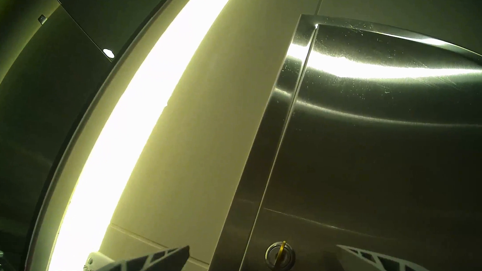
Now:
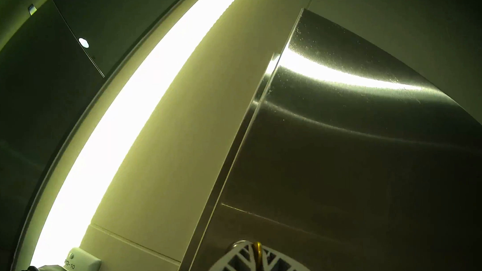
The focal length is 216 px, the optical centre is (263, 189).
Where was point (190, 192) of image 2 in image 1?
[216, 181]
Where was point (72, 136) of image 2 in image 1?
[82, 129]
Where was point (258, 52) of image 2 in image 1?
[282, 18]
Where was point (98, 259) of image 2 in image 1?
[118, 263]
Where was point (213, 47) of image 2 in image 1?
[231, 21]
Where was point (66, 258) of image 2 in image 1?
[85, 263]
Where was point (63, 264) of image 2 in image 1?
[82, 270]
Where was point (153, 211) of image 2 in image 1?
[175, 206]
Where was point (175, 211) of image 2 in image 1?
[200, 204]
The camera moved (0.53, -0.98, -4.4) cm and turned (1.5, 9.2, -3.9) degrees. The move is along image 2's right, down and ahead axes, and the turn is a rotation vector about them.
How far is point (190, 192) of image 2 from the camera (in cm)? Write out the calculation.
Match in image 1: (216, 181)
Lens distortion: small
With the camera's turn undone = (216, 181) rotated by (-1.5, -9.2, 3.9) degrees = (179, 182)
Disparity in x = 179 − 190 = -11 px
Pixels from centre = 179 − 263 = -84 px
Depth = (focal length × move right − pixels from centre × move ahead) ÷ disparity = (216 × 0.53 − (-84) × (-4.4)) ÷ (-11) = (114.48 − 369.6) ÷ (-11) = -255.12 ÷ (-11) = 23.2 cm
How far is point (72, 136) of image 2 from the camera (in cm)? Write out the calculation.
Match in image 1: (82, 129)
Lens distortion: too large to triangulate
Depth ≈ 20.1 cm
